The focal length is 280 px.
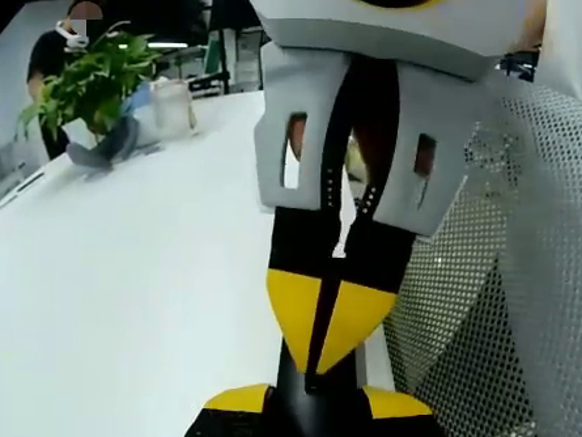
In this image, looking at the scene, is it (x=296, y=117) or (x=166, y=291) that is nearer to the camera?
(x=296, y=117)

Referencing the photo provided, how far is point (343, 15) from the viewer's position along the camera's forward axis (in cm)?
6.1

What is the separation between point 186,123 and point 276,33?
568mm

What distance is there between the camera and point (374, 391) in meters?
0.084

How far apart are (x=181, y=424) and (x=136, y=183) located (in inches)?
14.48

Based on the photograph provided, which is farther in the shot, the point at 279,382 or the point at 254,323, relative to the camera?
the point at 254,323

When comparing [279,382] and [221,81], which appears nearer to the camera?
[279,382]

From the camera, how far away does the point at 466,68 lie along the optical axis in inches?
2.58

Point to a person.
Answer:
(63, 45)

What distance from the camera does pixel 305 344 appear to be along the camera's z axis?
10.2 centimetres

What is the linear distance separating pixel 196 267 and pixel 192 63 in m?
6.281

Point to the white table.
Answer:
[85,305]

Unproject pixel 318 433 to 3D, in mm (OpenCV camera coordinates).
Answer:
(8, 81, 81)

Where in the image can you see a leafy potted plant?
(92, 83)

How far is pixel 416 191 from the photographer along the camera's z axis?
0.086 m

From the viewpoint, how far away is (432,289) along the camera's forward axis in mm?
163

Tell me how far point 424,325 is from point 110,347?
211 millimetres

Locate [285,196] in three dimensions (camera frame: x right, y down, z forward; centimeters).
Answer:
(-0.2, -0.7, 9.6)

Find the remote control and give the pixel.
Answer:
[313, 433]

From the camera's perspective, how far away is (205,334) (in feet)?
0.500

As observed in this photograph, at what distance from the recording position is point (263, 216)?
0.264 metres
